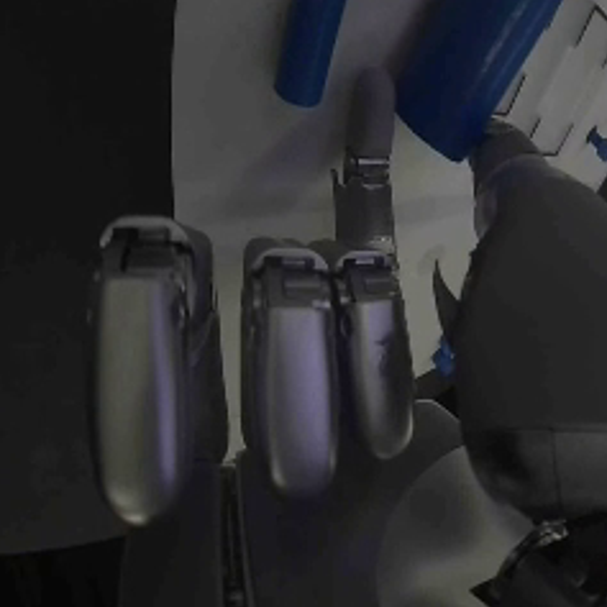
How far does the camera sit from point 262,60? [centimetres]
The depth is 9.1 cm.
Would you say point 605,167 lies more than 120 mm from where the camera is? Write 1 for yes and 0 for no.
1
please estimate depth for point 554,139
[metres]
It's roughly 0.133 m from the lens.
